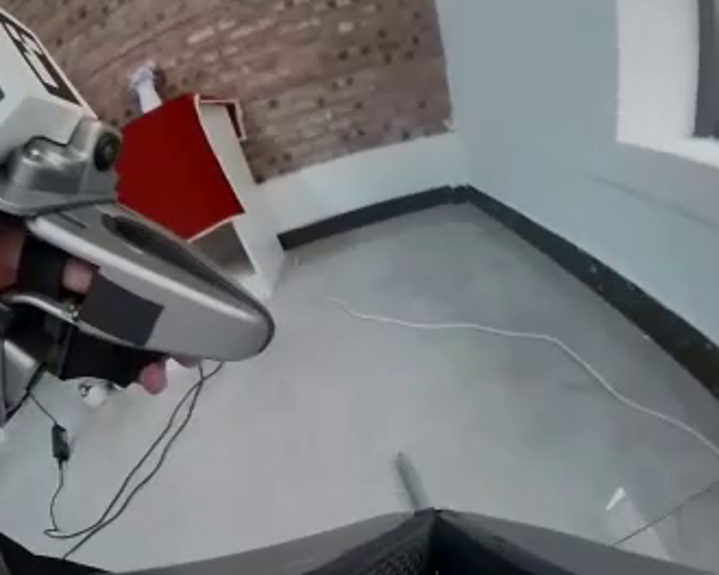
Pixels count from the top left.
Prompt: Report the depth value at the spot at pixel [360, 94]. (Unit: cm) Say it as you would aloud.
Response: one hundred forty-four centimetres

Prompt: Estimate the distance between the camera and the spot at pixel [425, 240]. (Unit: cm) Say it as you would aloud.
Response: one hundred twenty-six centimetres

Prompt: depth of the spot at pixel [221, 423]
(Unit: cm) Say it as you would aloud.
Response: seventy-three centimetres

Prompt: Checking: how far is the spot at pixel [269, 208] from my camera right now? (Unit: cm) Say it as you would aloud.
Response: one hundred sixty-one centimetres

Prompt: Find the distance between the spot at pixel [432, 142] and the camera. (Unit: cm) Say it as you would aloud.
Response: one hundred fifty-two centimetres

Prompt: Please report the distance between the lens and the spot at pixel [317, 530]. (Unit: cm) Say it as you would aloud.
Response: forty-three centimetres

